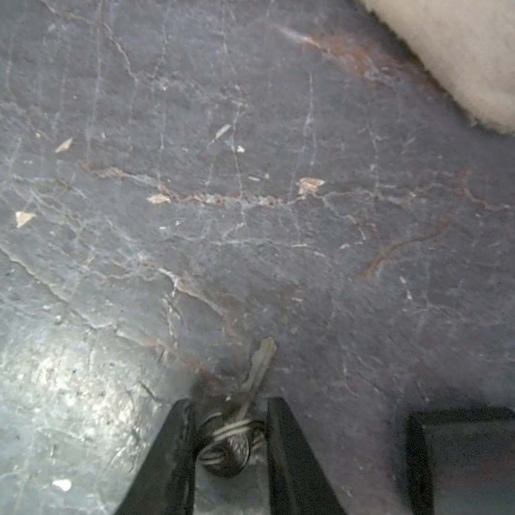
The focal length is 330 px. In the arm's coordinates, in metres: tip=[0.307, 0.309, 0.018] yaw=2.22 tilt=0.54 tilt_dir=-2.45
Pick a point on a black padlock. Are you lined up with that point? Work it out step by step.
Black padlock: pixel (470, 455)
Spot straight below the gripper: (228, 415)
Gap right in the image ≈ 0.064 m
Gap up in the image ≈ -0.006 m
Image right, in the arm's axes = (cos(yaw), sin(yaw)) = (cos(2.22), sin(2.22)) = (-0.605, 0.797)
Image up, in the arm's axes = (-sin(yaw), cos(yaw)) = (-0.797, -0.605)
Move = gap right × image right + gap up × image up = 0.064 × (-0.605, 0.797) + (-0.006) × (-0.797, -0.605) = (-0.034, 0.055) m
Target = tip + move = (0.307, 0.309) + (-0.034, 0.055) = (0.273, 0.364) m
Distance to move = √((-0.034)² + 0.055²) = 0.065 m
Lined up (within 0.02 m)? 0.065 ≥ 0.02, so no
